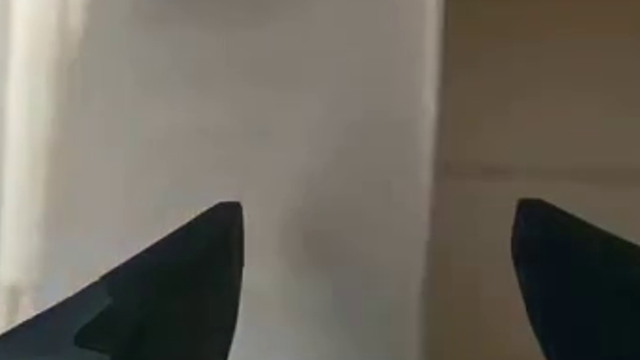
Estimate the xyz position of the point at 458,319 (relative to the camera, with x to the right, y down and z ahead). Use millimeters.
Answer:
(82, 82, 364)

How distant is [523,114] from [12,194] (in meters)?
0.329

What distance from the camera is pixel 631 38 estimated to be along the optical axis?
0.370 meters

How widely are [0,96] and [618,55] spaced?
40.2 cm

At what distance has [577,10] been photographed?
37.4 centimetres

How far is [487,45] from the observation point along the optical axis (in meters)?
0.378

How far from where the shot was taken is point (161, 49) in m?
0.158

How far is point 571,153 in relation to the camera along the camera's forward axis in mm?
367

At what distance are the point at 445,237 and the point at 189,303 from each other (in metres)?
0.308

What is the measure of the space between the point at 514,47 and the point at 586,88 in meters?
0.051

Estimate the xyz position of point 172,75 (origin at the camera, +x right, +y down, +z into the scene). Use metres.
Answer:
(-0.038, -0.027, 0.156)

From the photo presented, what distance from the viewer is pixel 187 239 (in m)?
0.086

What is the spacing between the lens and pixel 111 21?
16.2 cm

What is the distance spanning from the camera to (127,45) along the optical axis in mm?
160

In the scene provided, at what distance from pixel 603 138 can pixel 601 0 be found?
0.291ft

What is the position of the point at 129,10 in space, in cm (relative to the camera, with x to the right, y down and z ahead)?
(-5.1, -4.6, 16.0)

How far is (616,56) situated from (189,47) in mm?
310

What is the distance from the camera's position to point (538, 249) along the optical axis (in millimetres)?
96
